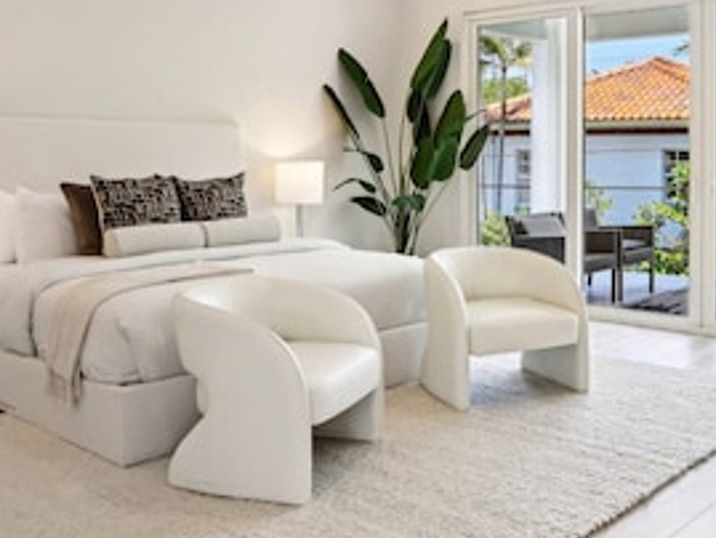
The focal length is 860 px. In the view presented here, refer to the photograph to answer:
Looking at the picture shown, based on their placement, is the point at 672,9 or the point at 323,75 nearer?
the point at 672,9

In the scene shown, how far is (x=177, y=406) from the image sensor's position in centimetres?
344

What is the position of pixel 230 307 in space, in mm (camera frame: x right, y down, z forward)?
(-469, 135, 3488)

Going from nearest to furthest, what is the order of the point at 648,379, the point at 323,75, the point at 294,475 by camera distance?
the point at 294,475, the point at 648,379, the point at 323,75

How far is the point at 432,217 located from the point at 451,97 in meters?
0.99

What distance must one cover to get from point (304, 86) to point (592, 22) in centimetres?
211

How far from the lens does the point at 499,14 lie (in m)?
6.14

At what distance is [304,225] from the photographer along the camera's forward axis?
631cm

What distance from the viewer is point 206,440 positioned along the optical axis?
307cm

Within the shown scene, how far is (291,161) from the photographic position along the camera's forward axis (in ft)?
20.3

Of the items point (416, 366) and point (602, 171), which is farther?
point (602, 171)

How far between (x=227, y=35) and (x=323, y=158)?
1147mm

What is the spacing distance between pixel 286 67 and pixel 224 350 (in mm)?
3551

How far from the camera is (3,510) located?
3058 mm

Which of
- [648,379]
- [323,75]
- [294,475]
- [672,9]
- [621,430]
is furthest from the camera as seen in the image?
[323,75]

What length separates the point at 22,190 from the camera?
4.82 meters

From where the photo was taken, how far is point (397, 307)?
4.20 metres

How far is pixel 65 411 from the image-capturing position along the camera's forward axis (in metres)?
3.66

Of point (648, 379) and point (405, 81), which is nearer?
point (648, 379)

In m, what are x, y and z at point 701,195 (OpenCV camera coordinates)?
(2.17, -0.45, 5.17)

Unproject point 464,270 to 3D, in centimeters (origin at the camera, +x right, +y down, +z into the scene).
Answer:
(53, 0, 422)

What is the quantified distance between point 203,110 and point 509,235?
232 cm

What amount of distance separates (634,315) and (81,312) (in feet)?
11.7
